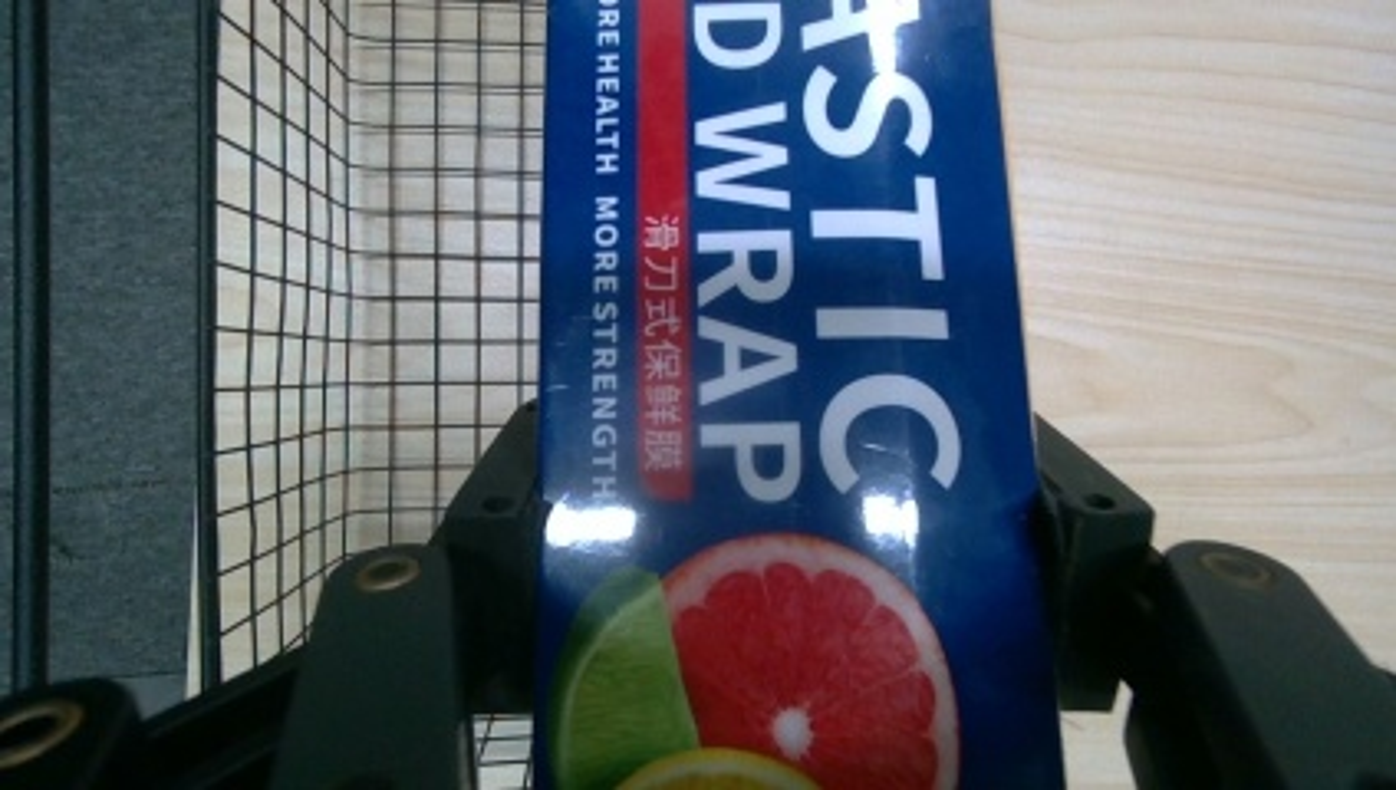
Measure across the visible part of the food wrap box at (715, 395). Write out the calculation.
True size ≈ 5.4 cm
Endpoints: (541, 395), (1025, 395)
Size in pixels = 1025 - 541 = 484 px
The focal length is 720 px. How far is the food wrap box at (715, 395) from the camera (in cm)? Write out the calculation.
Depth = focal length × true size / size in pixels = 720 × 5.4 / 484 = 8.0 cm
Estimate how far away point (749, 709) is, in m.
0.072
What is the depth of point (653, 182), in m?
0.083
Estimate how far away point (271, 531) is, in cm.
21.6
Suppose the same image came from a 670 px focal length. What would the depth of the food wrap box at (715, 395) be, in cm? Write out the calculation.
Depth = focal length × true size / size in pixels = 670 × 5.4 / 484 = 7.5 cm
